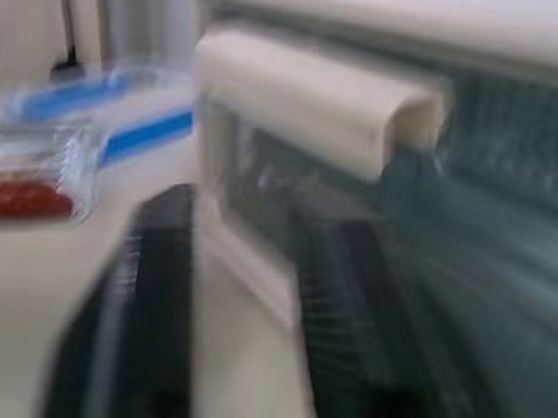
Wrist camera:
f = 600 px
Please verify whether the lens is less than 18 in from the handle at (320, 101). Format: JSON
Answer: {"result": true}
Guess how far pixel (332, 275) is from the lens. (in inches) Format: JSON
Answer: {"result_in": 2.8}
How far does pixel (376, 310) lie from the point of view of this shot in inches? Format: JSON
Answer: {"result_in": 2.7}
How far away does pixel (543, 44) sit from the point where this was shot in inches? Format: JSON
Answer: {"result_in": 7.1}
